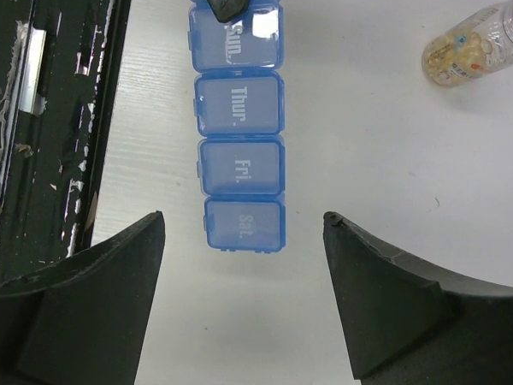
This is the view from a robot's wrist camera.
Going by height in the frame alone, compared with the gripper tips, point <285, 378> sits lower.
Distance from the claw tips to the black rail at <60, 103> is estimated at 21.4 centimetres.
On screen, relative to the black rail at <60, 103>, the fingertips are lower.
